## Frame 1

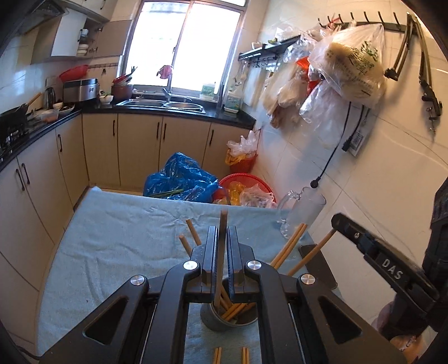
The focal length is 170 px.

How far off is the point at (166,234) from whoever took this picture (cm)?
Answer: The point at (166,234) sits about 38.7 centimetres away.
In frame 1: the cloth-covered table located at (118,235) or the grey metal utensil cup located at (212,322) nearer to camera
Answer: The grey metal utensil cup, I think.
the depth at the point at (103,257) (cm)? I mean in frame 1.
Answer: 27.8 centimetres.
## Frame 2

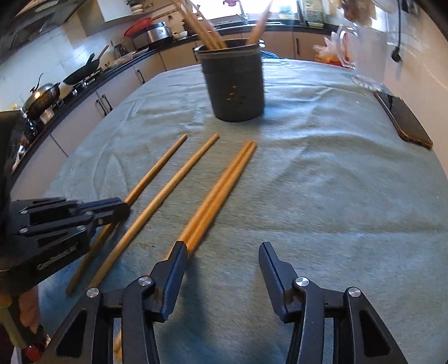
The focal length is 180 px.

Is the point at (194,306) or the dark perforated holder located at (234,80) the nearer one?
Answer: I'd say the point at (194,306).
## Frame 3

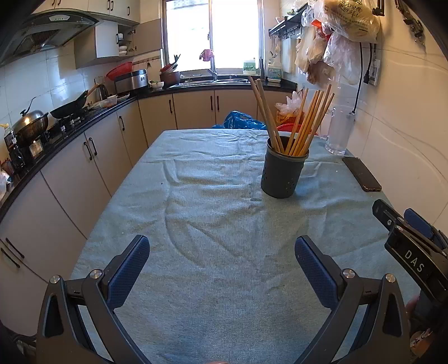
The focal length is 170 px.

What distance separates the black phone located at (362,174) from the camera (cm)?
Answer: Maybe 38.4 centimetres.
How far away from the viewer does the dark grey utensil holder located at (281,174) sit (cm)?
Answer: Roughly 29.6 centimetres.
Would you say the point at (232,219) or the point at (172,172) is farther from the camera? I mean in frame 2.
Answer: My answer is the point at (172,172).
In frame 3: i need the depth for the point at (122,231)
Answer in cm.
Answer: Its depth is about 26.5 centimetres.
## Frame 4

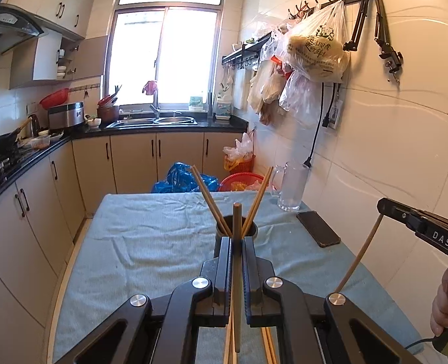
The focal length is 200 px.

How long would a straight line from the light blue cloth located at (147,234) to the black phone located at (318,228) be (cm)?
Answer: About 48.6 centimetres.
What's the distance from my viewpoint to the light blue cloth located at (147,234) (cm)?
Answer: 47.7 centimetres from the camera.
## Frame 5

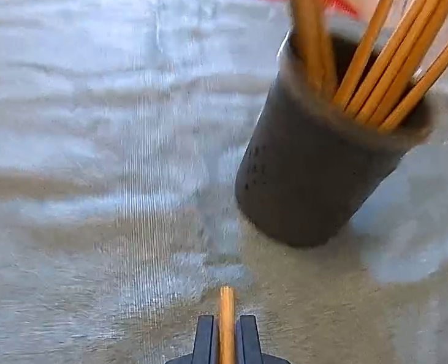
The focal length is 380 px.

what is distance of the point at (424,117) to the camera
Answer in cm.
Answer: It's 16.7 centimetres away.
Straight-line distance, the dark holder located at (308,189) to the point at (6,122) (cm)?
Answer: Close to 20.9 centimetres.
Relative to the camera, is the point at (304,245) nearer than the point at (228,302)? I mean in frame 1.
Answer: no
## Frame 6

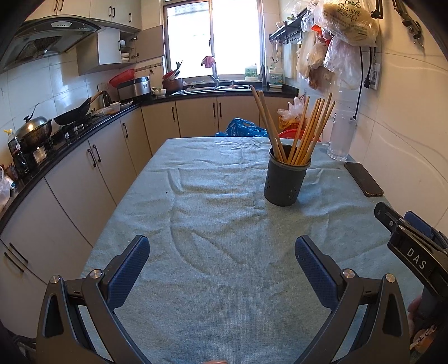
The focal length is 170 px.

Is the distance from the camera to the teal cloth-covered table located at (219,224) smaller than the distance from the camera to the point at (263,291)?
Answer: no
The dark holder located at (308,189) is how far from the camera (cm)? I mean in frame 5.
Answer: Its depth is about 19.0 centimetres.
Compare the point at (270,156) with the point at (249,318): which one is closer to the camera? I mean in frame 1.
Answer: I'd say the point at (249,318).
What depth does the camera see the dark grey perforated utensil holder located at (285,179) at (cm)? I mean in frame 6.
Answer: It's 29.5 centimetres away.
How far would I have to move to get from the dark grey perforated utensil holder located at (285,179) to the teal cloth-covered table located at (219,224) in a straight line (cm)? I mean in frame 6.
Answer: approx 14.6 centimetres
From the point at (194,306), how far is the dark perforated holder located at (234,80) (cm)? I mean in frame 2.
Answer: It's about 22.0 centimetres.
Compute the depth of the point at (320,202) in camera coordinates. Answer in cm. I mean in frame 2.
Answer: About 13.8 centimetres.
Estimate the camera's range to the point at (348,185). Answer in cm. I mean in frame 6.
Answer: Roughly 37.9 centimetres from the viewpoint.
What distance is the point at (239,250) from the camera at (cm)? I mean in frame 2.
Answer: Somewhere near 12.7 centimetres.
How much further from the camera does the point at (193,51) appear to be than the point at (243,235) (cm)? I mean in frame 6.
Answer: 125.0 centimetres behind.
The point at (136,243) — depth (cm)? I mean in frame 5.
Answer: 19.6 centimetres, roughly.
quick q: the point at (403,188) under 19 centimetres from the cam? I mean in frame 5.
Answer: no
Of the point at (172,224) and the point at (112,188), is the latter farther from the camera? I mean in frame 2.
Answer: yes
